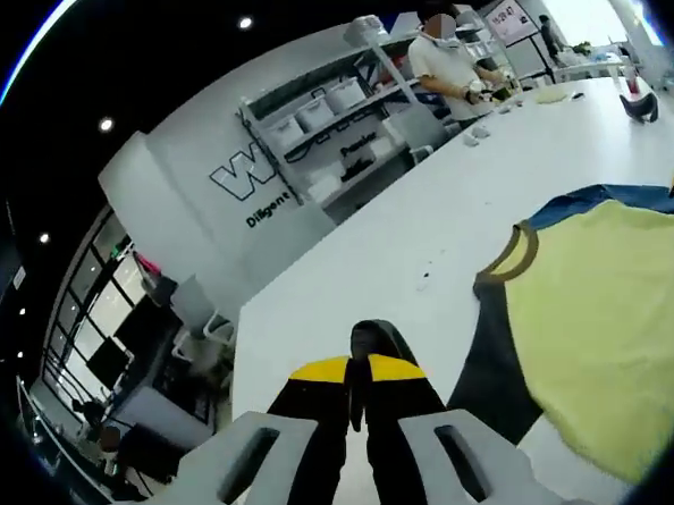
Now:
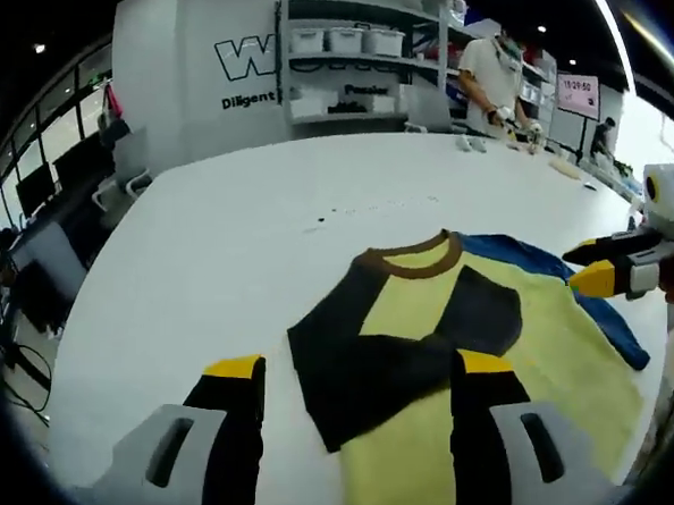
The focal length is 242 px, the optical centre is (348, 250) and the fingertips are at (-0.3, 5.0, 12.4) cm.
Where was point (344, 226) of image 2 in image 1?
[446, 268]
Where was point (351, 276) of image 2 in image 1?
[483, 301]
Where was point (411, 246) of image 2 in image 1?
[502, 253]
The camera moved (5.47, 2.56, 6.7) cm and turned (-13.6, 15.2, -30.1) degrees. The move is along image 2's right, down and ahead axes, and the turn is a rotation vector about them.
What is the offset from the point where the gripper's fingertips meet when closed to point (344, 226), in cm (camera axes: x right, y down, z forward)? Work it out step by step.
In image 1: (446, 268)
Lens distortion: too large to triangulate
Estimated depth ≈ 35.4 cm
Right of the camera = (x − centre x) × depth ÷ focal length = (344 − 348) × 35.4 ÷ 242 = -0.6 cm
Down from the camera = (y − centre y) × depth ÷ focal length = (226 − 250) × 35.4 ÷ 242 = -3.5 cm
Offset = (right, down, depth) − fingertips = (-0.6, -3.5, 35.4) − (-0.3, 5.0, 12.4) = (-0.3, -8.5, 23.0) cm
Between the fingers? no
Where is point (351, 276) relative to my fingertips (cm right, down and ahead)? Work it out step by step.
In image 1: (483, 301)
Lens distortion: too large to triangulate
Estimated depth ≈ 26.0 cm
Right of the camera = (x − centre x) × depth ÷ focal length = (351 − 348) × 26.0 ÷ 242 = 0.3 cm
Down from the camera = (y − centre y) × depth ÷ focal length = (276 − 250) × 26.0 ÷ 242 = 2.8 cm
Offset = (right, down, depth) − fingertips = (0.3, 2.8, 26.0) − (-0.3, 5.0, 12.4) = (0.6, -2.2, 13.6) cm
Between the fingers? no
